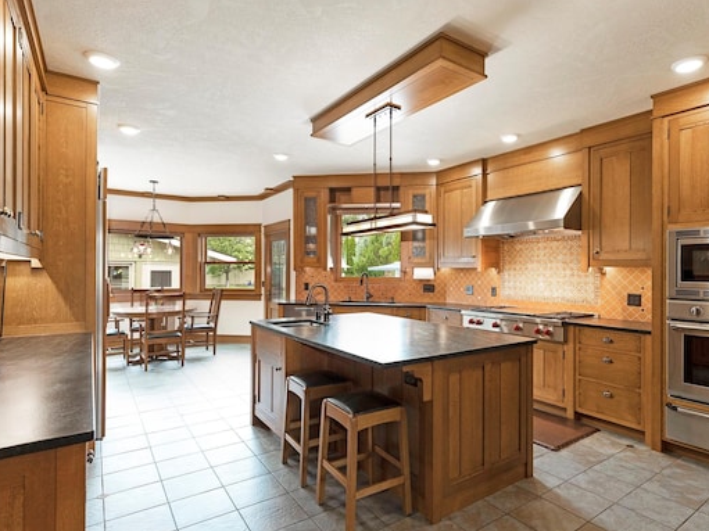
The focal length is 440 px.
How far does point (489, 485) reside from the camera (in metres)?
2.50

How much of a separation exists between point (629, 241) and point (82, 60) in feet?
13.5

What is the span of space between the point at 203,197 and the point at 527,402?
6.54m

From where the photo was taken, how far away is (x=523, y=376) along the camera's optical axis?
2643mm

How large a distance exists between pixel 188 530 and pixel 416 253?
3973mm

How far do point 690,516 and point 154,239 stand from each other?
25.1 feet

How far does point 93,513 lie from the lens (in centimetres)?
246

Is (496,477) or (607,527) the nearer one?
(607,527)

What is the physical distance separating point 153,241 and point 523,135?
6.19 metres

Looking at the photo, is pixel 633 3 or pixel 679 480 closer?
pixel 633 3

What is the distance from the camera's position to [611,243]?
3.60 metres

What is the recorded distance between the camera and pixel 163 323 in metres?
6.94

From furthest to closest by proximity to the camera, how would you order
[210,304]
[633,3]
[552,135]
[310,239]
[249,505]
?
[210,304] → [310,239] → [552,135] → [249,505] → [633,3]

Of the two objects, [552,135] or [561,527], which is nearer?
[561,527]

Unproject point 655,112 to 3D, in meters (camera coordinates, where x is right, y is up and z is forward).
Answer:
(2.22, 1.12, 3.06)

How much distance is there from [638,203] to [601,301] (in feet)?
3.36

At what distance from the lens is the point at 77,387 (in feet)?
5.75

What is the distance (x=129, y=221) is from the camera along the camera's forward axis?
7357mm

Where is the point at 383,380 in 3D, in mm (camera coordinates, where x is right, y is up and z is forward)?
(183, -700, 2669)

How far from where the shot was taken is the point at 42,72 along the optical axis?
2706mm

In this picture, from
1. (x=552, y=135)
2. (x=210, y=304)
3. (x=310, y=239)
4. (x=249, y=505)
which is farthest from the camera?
(x=210, y=304)

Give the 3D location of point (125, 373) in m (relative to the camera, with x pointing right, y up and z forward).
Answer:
(-2.85, -1.35, 5.71)

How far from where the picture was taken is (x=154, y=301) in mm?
6492
